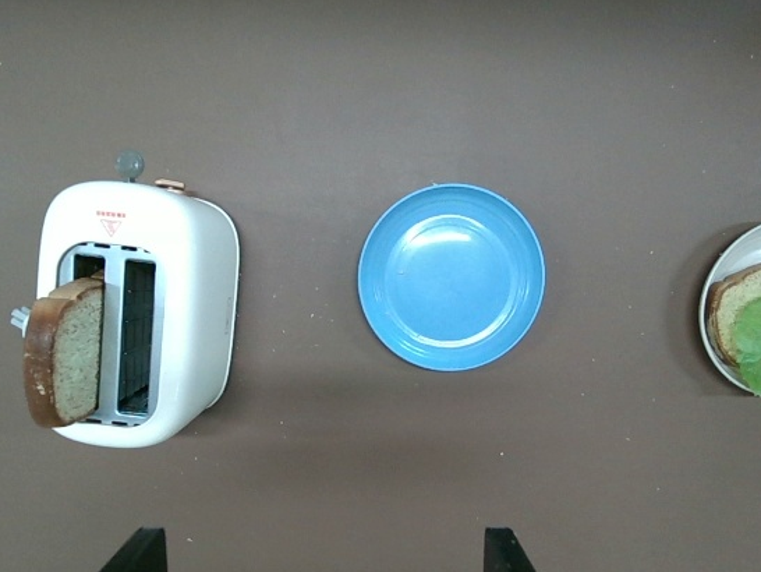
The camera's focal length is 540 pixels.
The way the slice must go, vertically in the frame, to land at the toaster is up.
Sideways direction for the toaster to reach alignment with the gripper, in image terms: right.
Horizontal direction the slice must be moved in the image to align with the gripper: right.
